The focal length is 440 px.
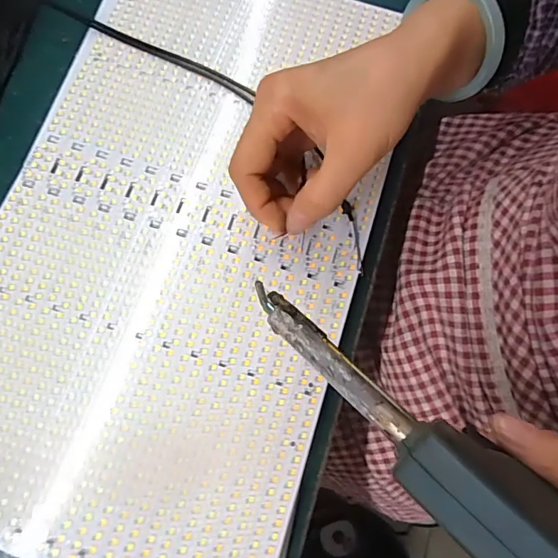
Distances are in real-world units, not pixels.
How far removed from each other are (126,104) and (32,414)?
21.4cm

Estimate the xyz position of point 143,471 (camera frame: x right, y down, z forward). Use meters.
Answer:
(-0.076, 0.108, 0.249)

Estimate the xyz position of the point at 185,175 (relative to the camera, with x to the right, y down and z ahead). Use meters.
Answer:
(-0.064, -0.070, 0.300)

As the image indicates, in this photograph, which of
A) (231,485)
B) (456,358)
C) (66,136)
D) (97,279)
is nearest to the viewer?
(231,485)

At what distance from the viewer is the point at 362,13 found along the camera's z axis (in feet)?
1.122

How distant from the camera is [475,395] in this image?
0.332m

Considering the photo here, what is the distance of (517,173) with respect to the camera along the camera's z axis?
0.341m

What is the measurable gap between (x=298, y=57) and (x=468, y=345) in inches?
9.93

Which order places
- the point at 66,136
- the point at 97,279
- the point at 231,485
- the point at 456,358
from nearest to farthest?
the point at 231,485, the point at 97,279, the point at 66,136, the point at 456,358

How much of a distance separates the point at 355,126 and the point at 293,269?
0.331 feet

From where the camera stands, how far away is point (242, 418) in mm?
260

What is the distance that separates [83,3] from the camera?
35.7 centimetres

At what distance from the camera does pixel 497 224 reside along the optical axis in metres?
0.333

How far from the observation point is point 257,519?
0.246 m

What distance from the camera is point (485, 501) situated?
0.163m

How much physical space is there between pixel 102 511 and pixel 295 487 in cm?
10.6

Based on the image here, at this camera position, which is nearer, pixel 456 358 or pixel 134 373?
pixel 134 373

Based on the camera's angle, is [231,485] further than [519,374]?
No

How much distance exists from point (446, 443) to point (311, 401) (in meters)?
0.104

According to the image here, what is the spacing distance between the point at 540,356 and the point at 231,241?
222 mm

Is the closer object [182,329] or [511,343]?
[182,329]

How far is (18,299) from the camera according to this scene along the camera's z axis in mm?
273

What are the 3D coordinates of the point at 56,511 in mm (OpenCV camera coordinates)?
(-120, 125, 240)
